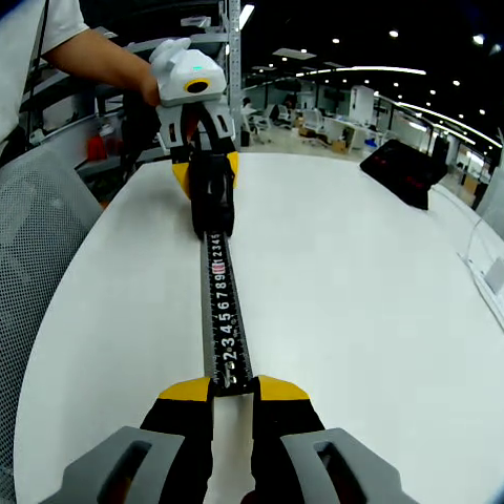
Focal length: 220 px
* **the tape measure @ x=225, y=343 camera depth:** 14 centimetres
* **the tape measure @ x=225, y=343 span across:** 3 centimetres
